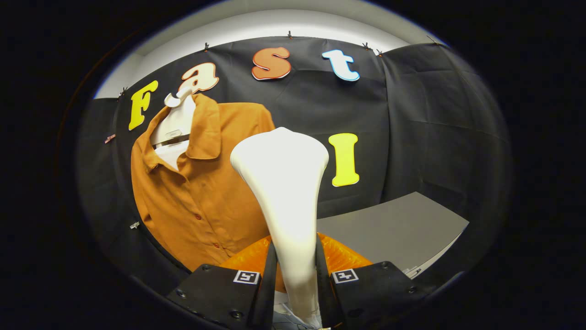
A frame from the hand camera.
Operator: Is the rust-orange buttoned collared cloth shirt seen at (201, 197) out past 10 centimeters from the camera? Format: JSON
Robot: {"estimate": true}
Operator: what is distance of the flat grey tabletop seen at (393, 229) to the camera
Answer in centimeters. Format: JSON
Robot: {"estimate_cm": 32.1}
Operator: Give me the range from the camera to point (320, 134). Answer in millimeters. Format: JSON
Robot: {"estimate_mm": 717}
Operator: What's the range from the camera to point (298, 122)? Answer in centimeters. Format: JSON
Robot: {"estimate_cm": 67.9}
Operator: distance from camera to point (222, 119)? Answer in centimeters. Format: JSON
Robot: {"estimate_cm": 23.9}
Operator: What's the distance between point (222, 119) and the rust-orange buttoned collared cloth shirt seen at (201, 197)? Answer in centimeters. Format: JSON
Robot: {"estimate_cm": 17.8}
